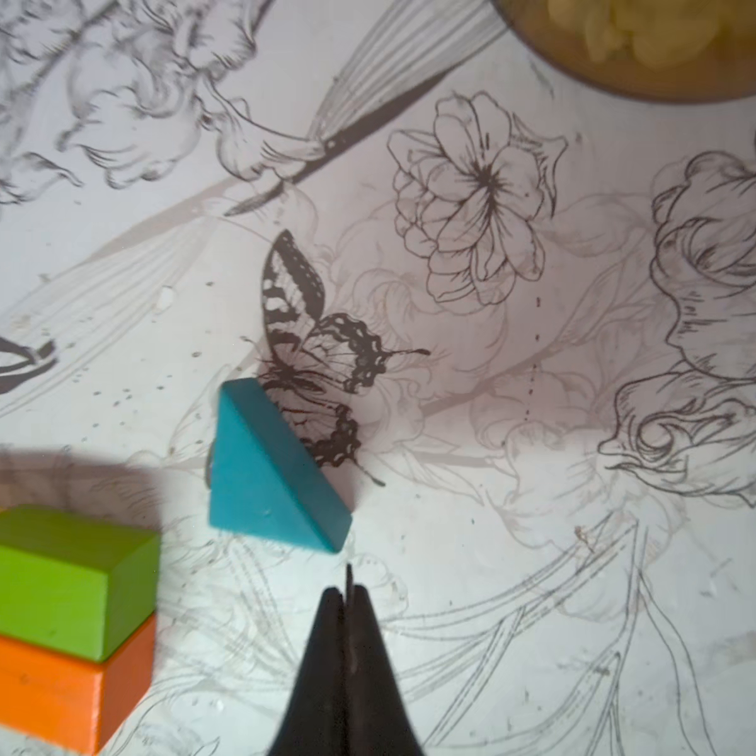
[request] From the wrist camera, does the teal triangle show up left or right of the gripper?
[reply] left
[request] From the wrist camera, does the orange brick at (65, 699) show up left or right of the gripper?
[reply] left
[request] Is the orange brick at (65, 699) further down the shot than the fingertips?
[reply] yes
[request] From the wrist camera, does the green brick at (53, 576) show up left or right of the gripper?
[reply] left
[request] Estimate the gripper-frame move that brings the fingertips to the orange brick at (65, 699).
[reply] left: 3.6 inches, then down: 2.6 inches, then forward: 0.6 inches
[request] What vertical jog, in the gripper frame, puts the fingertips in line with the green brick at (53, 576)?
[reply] down: 1.2 inches
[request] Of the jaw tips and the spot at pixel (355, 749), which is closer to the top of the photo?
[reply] the jaw tips
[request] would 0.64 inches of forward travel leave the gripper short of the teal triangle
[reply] yes
